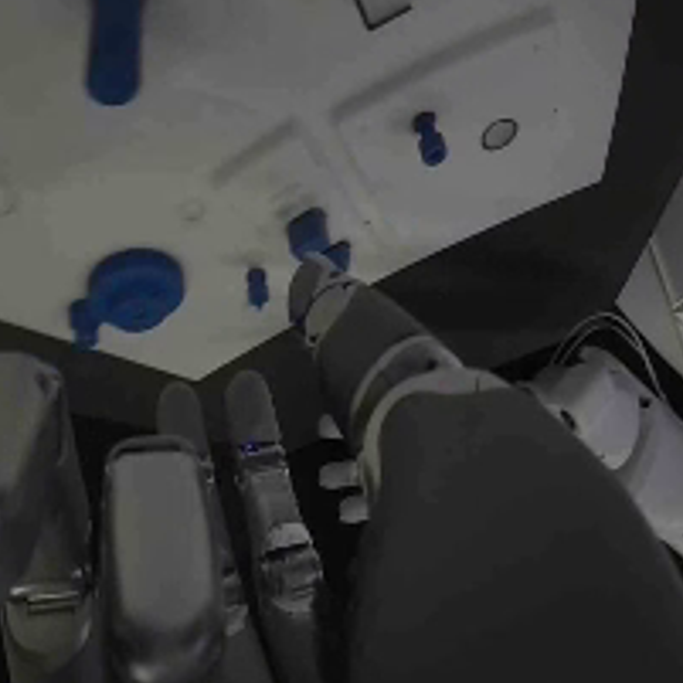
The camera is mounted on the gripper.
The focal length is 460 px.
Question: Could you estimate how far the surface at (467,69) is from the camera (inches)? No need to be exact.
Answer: ~8 in

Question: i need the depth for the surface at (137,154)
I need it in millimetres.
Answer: ~191 mm

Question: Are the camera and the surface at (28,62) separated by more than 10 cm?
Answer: Yes

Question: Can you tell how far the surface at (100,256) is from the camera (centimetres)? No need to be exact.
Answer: ~24 cm

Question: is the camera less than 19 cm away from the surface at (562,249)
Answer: No

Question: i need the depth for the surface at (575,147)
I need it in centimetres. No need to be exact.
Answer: ~28 cm

